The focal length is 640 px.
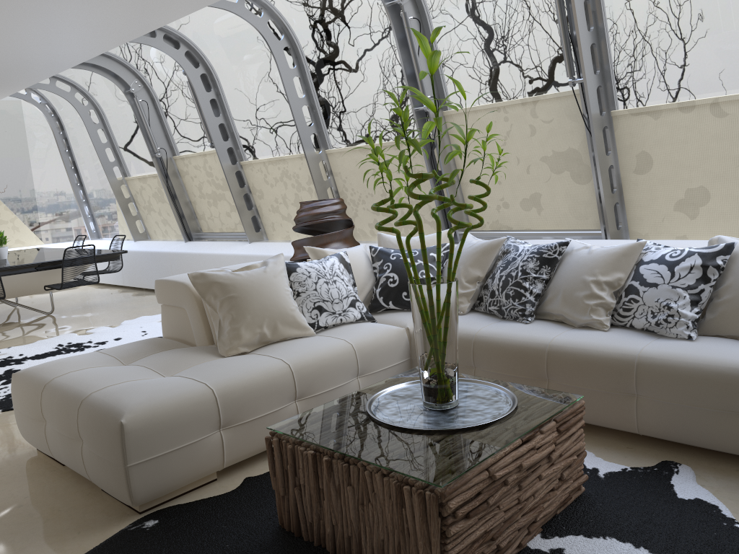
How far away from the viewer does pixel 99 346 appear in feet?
20.0

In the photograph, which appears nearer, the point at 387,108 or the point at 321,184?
the point at 387,108

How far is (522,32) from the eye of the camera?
490 cm

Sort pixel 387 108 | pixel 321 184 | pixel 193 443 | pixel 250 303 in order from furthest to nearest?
pixel 321 184 → pixel 387 108 → pixel 250 303 → pixel 193 443

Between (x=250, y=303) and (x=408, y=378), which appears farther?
(x=250, y=303)

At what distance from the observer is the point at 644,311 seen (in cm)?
327

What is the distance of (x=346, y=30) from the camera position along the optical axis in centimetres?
597

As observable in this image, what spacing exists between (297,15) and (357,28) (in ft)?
2.24

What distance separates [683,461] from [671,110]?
2.56 meters

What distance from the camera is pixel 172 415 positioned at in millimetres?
2799

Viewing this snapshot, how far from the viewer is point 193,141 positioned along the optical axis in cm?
843

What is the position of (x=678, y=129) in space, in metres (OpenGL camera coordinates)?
(2.13, 1.02, -4.41)

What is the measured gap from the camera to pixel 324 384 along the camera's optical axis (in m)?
3.43

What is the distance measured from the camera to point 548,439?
2.38m

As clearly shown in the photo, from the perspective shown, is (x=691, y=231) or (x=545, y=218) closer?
(x=691, y=231)

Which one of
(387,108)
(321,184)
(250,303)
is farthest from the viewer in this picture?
(321,184)

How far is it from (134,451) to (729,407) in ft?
8.29

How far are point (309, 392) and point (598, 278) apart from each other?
1669 mm

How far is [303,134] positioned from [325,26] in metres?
1.09

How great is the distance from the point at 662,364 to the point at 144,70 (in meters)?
7.44

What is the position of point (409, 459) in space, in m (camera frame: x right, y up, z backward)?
(0.13, -0.61, -2.14)

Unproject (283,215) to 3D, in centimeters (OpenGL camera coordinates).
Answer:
(-103, 75, -774)

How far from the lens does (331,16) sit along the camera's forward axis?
5.96 m
